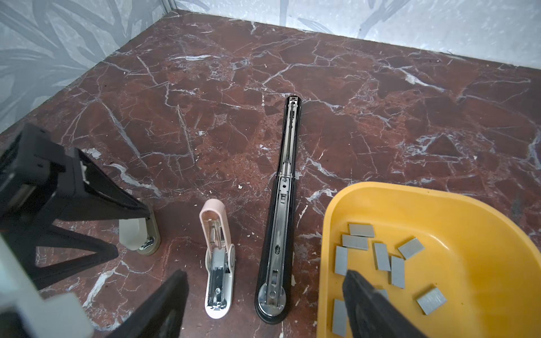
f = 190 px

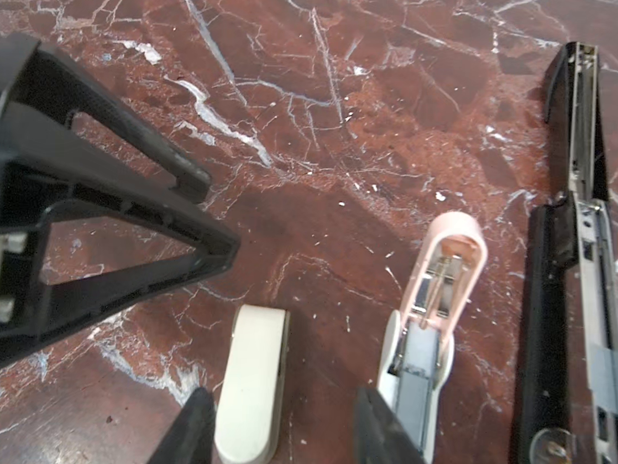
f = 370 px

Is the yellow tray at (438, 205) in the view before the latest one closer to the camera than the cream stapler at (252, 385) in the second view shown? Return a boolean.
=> False
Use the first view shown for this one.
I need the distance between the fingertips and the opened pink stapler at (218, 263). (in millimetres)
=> ~128 mm.
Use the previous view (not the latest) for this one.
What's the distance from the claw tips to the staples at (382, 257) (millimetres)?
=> ~175 mm.
